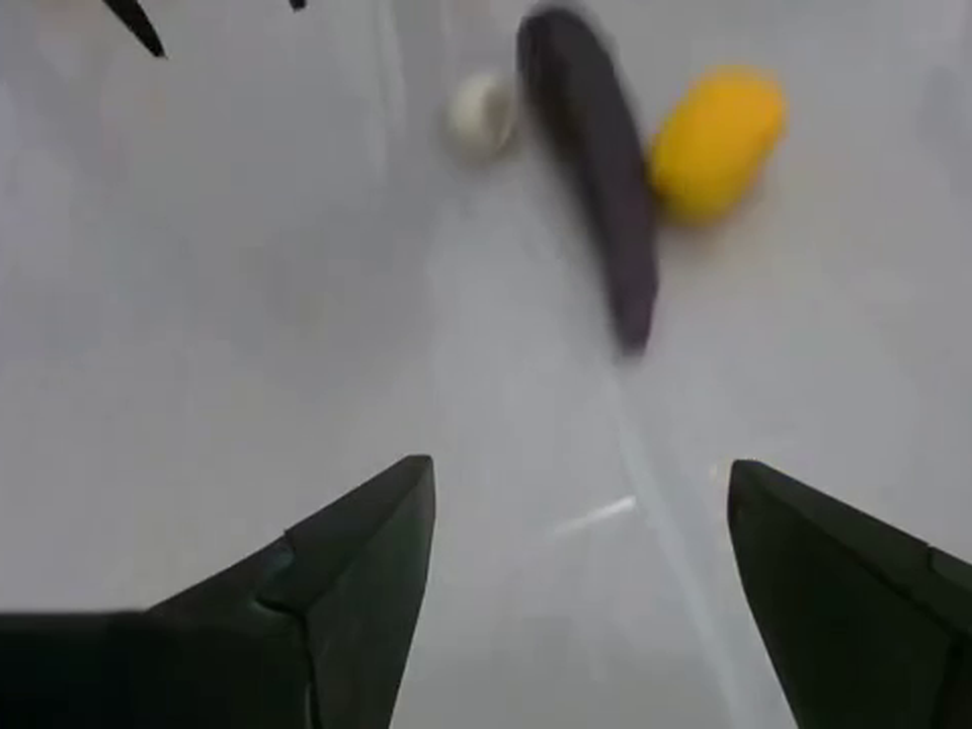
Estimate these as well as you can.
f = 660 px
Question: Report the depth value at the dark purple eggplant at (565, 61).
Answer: 27.5 cm

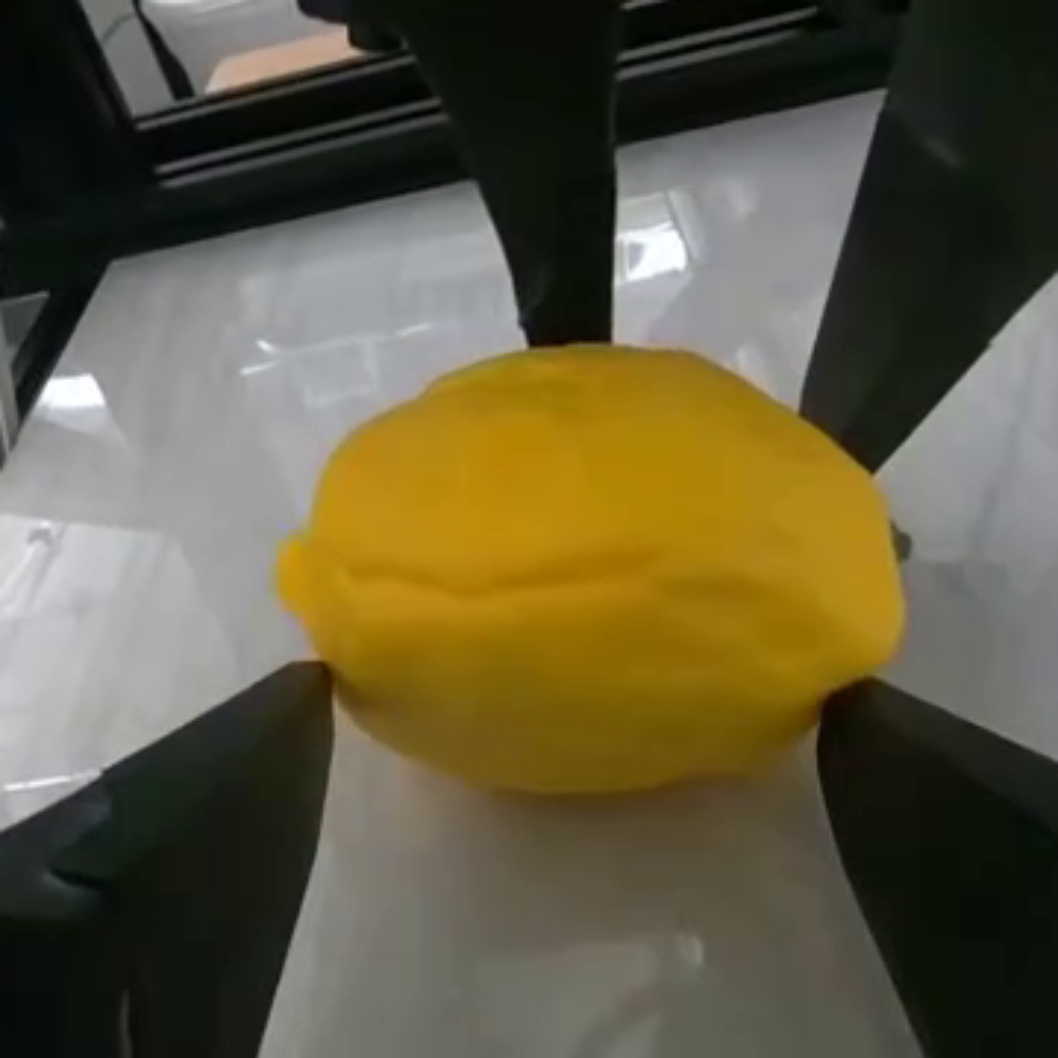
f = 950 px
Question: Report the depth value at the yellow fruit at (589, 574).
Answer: 8.2 cm

